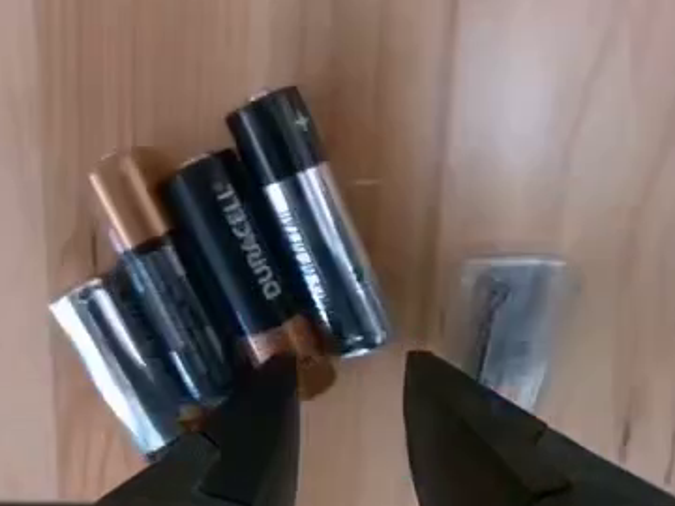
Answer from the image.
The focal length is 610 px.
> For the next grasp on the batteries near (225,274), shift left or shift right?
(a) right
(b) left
(b)
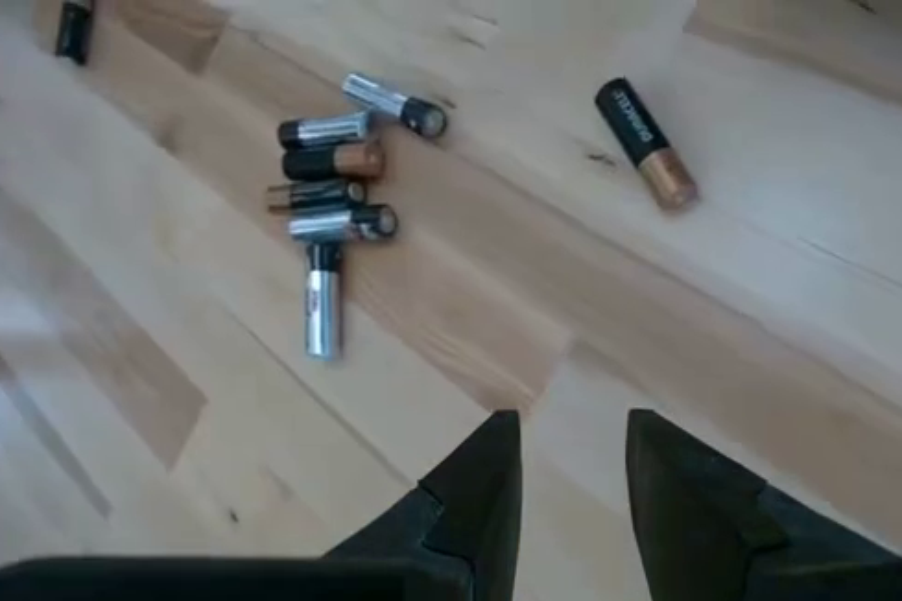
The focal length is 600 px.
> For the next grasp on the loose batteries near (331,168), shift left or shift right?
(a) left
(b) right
(a)
